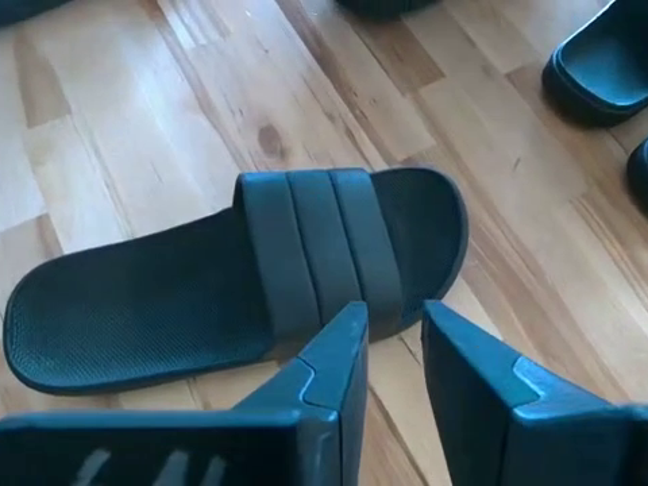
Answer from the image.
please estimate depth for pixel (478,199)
Around 0.309 metres.
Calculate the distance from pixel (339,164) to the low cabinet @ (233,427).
This photo doesn't show any low cabinet.
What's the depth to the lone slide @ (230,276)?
0.256 metres from the camera.
